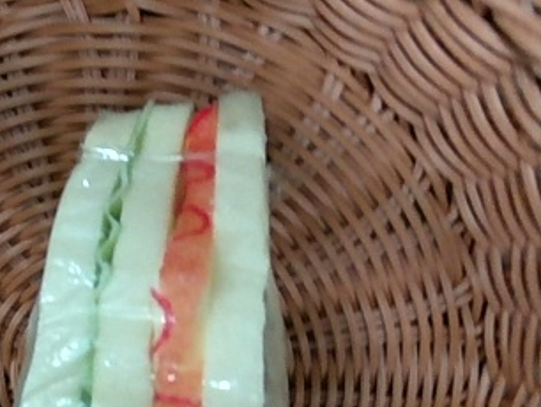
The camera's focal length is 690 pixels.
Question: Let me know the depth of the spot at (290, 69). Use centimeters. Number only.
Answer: 18.7

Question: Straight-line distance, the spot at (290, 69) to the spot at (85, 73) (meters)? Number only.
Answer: 0.055

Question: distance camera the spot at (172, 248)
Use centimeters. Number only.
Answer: 14.8

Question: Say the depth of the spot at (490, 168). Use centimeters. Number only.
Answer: 17.7

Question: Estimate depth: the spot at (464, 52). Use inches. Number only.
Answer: 6.1

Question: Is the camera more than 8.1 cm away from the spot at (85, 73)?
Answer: Yes

